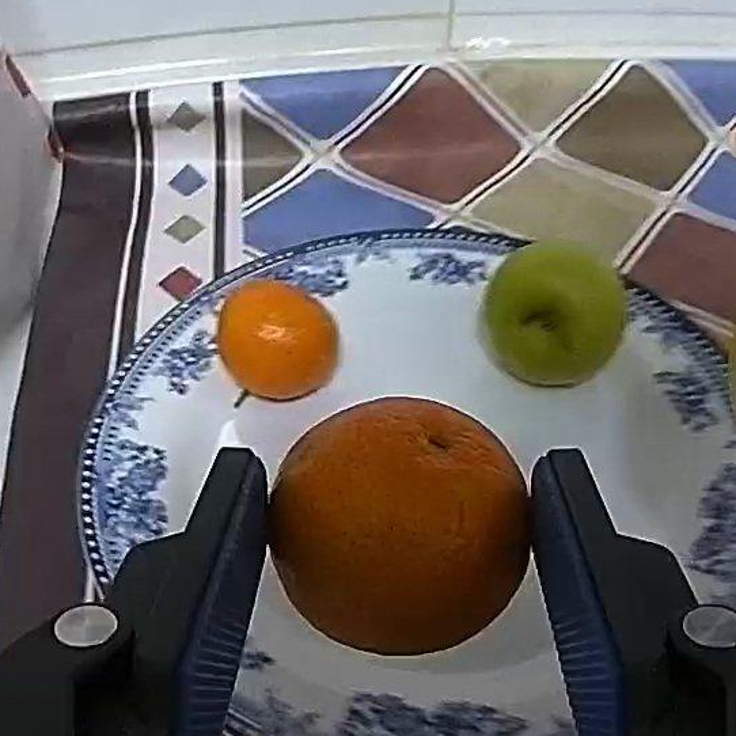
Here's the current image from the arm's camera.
(1) So that the arms' paths don't cross, which object should the left-hand arm in the image handle, the green apple at pixel (553,313) or the small mandarin at pixel (274,338)?
(A) the green apple
(B) the small mandarin
Solution: B
(2) Which side of the small mandarin at pixel (274,338), right or left in the camera view, faces away from the green apple at pixel (553,313)?
(A) right
(B) left
Solution: B
